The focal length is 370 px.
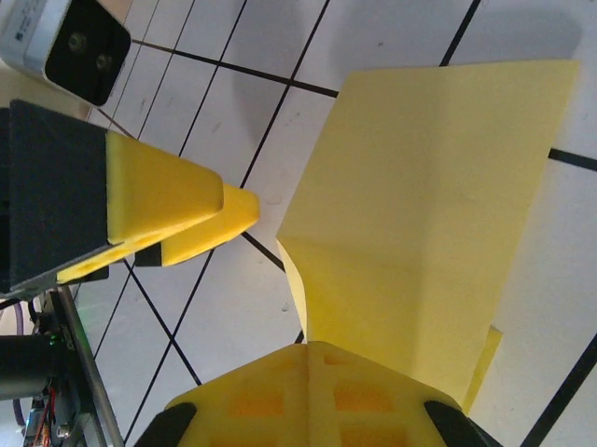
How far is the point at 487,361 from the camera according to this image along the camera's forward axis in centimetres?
13.1

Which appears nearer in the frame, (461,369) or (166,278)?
(461,369)

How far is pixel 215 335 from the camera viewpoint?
0.24 meters

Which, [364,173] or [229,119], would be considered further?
[229,119]

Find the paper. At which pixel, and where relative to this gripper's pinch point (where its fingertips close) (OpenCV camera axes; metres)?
(429, 205), offset (0.053, -0.044, 0.061)

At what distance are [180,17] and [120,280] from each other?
0.27m

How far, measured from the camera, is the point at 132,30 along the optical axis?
470 mm

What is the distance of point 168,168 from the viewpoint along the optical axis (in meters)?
0.12

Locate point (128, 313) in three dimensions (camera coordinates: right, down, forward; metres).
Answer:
(-0.150, 0.076, 0.324)

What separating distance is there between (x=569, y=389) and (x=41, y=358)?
435mm

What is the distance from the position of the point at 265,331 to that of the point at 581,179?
0.16 metres

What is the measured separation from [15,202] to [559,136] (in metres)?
0.18

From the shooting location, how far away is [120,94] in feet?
1.49

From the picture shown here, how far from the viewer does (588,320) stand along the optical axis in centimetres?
11.6

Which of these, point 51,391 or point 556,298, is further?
point 51,391

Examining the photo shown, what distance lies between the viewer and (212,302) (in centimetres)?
24.7

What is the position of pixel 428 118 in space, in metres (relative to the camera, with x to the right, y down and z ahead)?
(0.059, -0.049, 0.165)

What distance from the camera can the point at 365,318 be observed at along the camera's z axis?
156 millimetres
